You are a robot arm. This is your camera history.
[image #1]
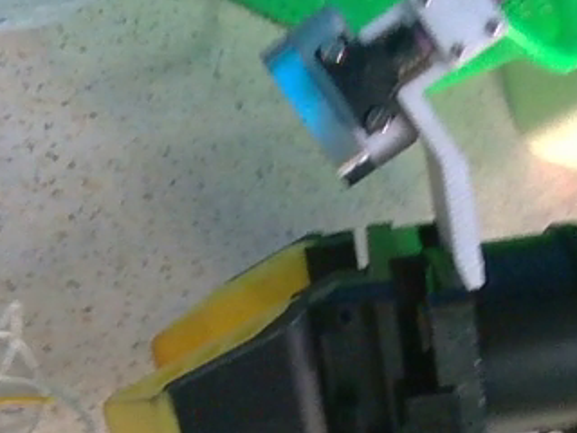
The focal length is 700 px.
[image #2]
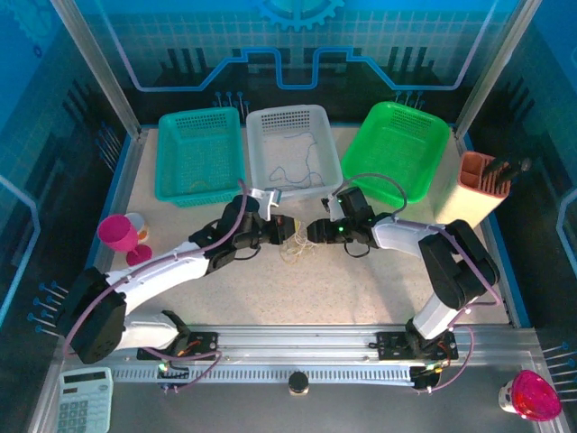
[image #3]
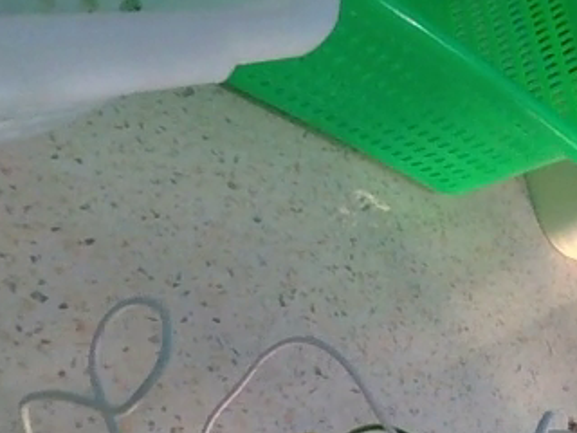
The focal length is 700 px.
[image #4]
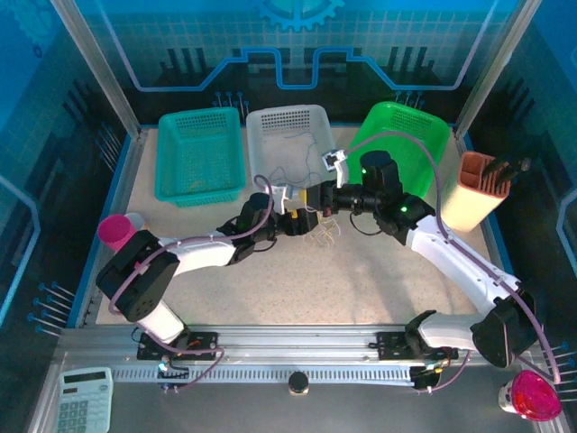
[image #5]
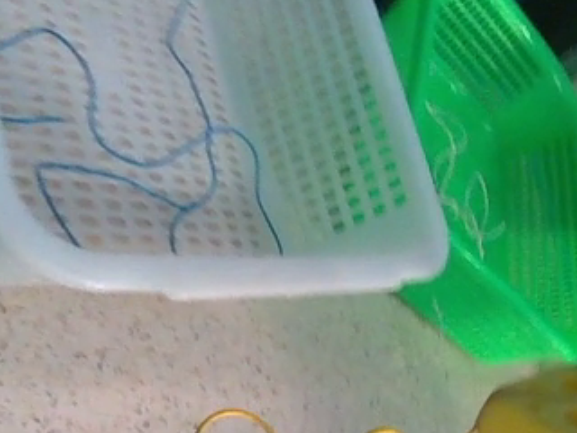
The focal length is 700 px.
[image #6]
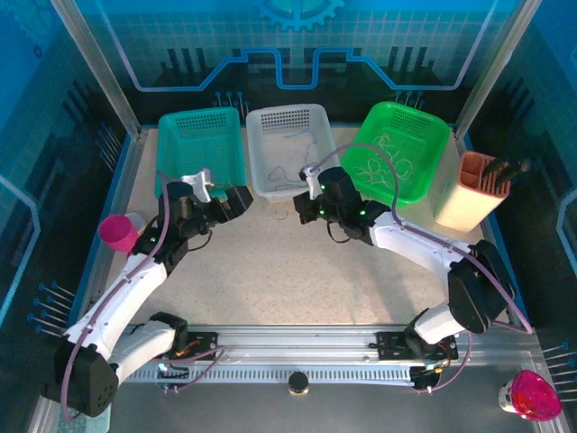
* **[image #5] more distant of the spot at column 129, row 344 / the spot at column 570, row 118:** the spot at column 570, row 118
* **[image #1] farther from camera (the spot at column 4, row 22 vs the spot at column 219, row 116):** the spot at column 219, row 116
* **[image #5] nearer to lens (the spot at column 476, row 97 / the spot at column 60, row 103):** the spot at column 60, row 103
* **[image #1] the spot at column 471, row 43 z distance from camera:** 16 cm
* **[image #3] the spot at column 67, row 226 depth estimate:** 24 cm
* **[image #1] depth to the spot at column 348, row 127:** 17 cm
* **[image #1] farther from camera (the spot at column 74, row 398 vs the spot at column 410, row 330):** the spot at column 74, row 398
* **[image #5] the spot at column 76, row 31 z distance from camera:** 40 cm
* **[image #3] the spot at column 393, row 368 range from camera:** 31 cm
